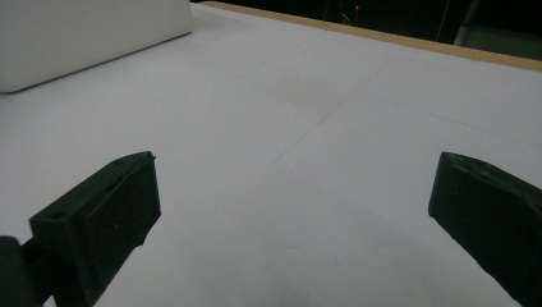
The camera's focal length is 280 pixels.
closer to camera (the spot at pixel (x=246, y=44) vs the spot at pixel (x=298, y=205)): the spot at pixel (x=298, y=205)
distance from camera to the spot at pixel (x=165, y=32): 399 millimeters
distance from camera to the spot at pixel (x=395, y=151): 211 millimeters
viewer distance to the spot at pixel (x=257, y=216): 170 millimeters
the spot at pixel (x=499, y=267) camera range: 72 millimeters
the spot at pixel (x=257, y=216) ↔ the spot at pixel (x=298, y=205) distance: 27 millimeters
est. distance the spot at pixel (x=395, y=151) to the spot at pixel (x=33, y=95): 366 millimeters
